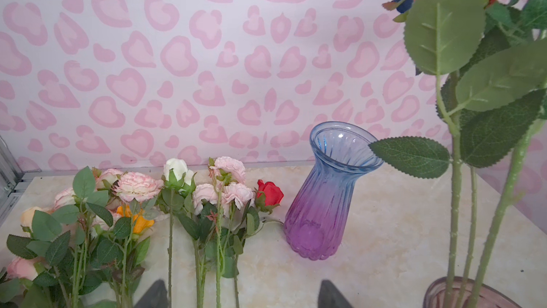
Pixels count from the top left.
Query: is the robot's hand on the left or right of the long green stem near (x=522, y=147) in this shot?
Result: Left
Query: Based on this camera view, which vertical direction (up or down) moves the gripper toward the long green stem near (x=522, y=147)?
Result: Up
